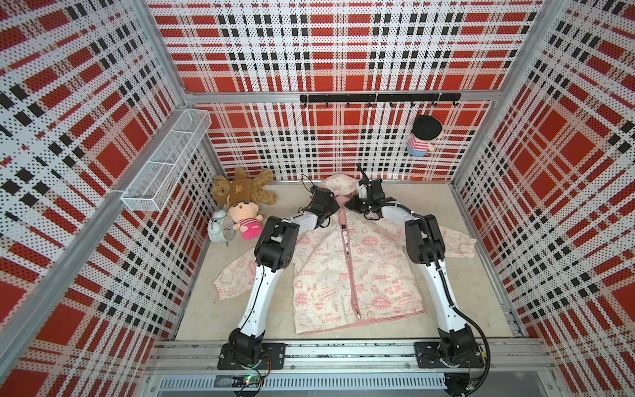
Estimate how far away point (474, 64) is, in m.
0.846
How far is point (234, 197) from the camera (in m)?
1.091
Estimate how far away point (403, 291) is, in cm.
87.1
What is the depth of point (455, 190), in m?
1.247
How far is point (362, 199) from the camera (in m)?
1.025
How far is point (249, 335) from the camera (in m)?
0.651
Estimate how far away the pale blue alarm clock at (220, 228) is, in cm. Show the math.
Opposite edges: (206, 228), (234, 228)
Real size ≈ 11.4 cm
Size in pixels = 234 − 206 = 28 px
Focal length ≈ 240 px
Distance from the camera = focal length × real size / size in pixels = 240 × 11.4 / 28 = 97.7 cm
